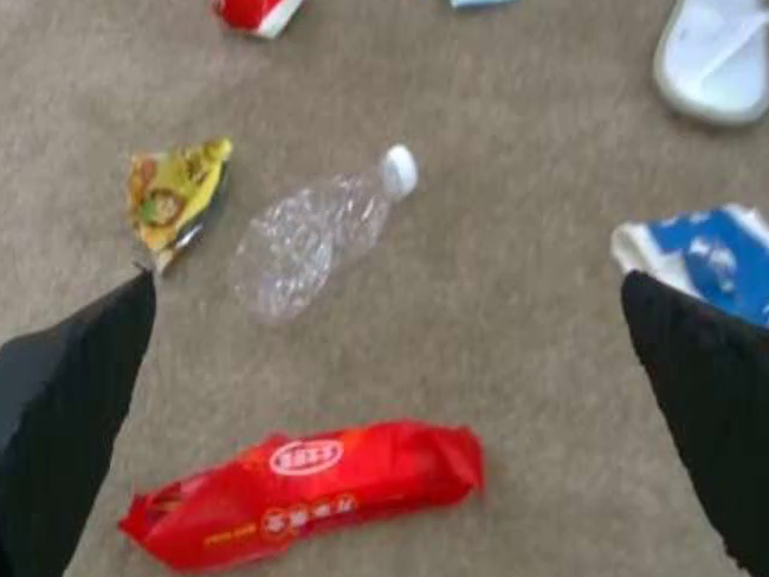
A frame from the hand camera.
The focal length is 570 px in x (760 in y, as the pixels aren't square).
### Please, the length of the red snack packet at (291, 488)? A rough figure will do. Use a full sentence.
Measured along its longest side, the red snack packet at (291, 488) is about 216 mm.

